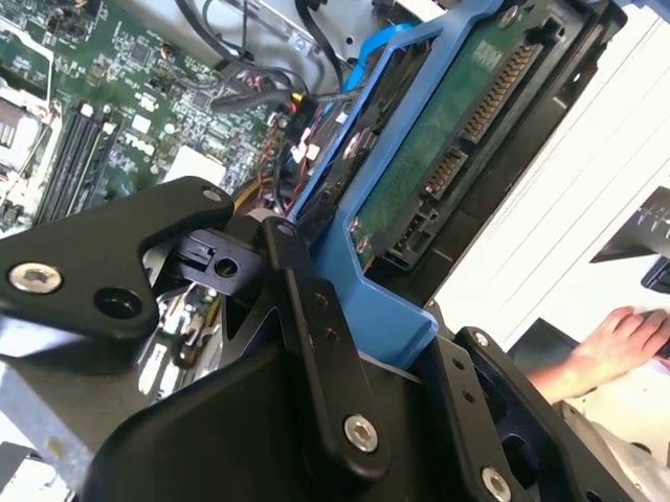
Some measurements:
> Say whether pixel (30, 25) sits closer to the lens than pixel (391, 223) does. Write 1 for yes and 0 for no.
0
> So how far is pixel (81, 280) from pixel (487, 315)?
22.8 inches
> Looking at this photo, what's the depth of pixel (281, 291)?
3.6 inches
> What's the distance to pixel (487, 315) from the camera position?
22.8 inches
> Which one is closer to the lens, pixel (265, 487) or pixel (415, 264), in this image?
Pixel (265, 487)
